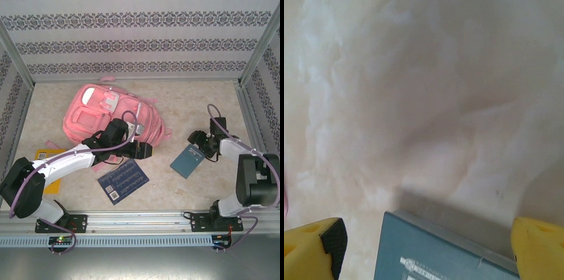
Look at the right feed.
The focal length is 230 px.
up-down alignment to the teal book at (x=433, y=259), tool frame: Down by 20 mm
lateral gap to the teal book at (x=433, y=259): Right by 2 mm
